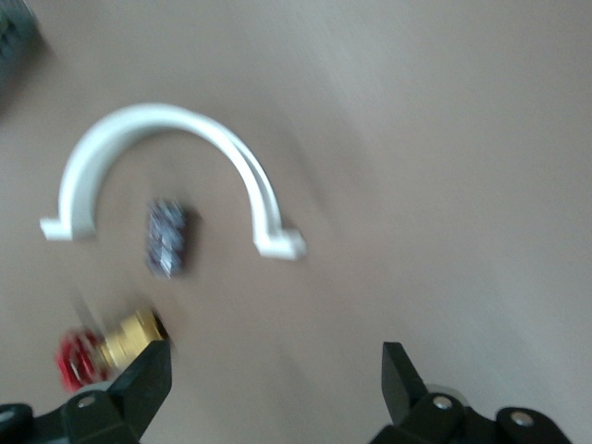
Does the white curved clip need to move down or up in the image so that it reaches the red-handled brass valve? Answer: down
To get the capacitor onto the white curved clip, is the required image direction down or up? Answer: up
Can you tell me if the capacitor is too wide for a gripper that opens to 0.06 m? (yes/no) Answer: no
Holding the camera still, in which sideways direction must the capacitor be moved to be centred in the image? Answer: right
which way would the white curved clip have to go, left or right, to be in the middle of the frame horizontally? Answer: right
